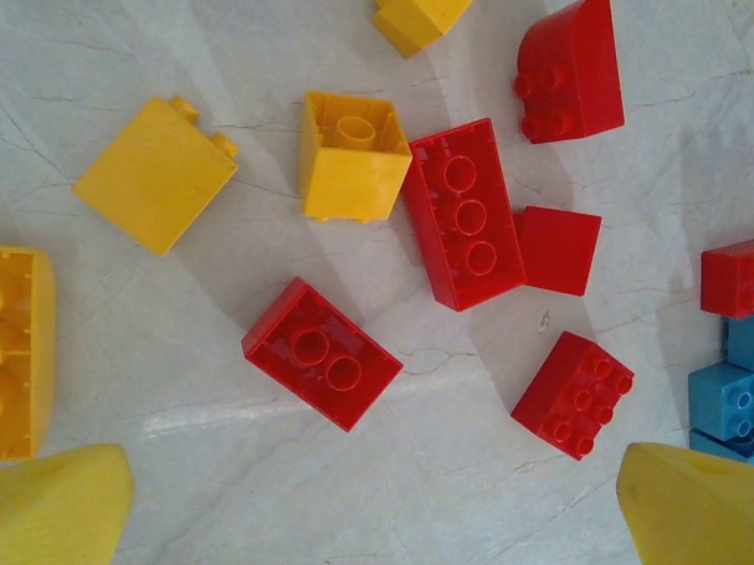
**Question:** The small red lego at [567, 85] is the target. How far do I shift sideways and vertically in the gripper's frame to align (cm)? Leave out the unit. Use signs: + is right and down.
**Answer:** [7, -6]

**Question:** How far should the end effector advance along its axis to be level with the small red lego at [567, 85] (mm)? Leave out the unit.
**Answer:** 119

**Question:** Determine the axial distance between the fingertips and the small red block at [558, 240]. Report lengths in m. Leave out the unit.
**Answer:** 0.11

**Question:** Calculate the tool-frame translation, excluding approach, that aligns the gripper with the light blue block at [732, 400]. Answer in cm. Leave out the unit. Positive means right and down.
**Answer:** [18, 9]

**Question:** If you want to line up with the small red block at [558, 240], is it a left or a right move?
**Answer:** right

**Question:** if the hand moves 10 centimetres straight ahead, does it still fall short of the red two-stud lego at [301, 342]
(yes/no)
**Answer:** no

